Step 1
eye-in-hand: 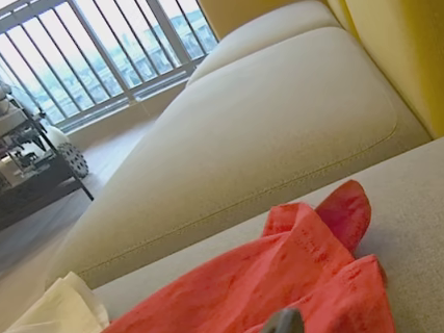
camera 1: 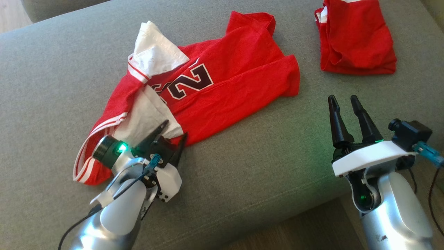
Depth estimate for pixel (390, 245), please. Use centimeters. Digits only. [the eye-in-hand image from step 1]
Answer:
31.2
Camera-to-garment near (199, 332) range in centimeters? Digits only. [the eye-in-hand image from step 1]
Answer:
29.4
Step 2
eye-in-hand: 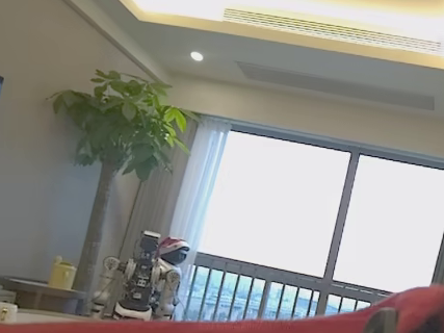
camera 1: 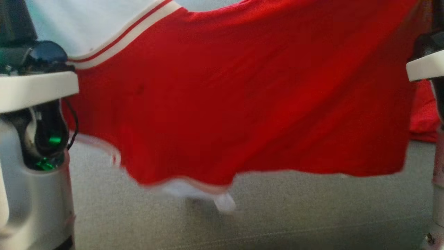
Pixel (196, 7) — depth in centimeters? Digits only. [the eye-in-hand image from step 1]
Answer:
405.2
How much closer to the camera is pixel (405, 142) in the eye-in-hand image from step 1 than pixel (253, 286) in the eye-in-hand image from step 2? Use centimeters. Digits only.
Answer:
364.4
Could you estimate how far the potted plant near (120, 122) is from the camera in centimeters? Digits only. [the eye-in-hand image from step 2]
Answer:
368.0
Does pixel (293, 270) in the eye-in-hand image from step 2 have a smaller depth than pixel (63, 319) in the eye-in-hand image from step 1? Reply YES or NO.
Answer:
NO
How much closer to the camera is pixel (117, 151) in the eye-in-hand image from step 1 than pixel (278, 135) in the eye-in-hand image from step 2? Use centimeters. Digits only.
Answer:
103.8
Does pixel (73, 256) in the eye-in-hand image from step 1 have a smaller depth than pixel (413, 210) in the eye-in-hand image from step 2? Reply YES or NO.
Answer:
YES
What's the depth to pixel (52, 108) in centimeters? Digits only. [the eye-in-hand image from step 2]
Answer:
374.3
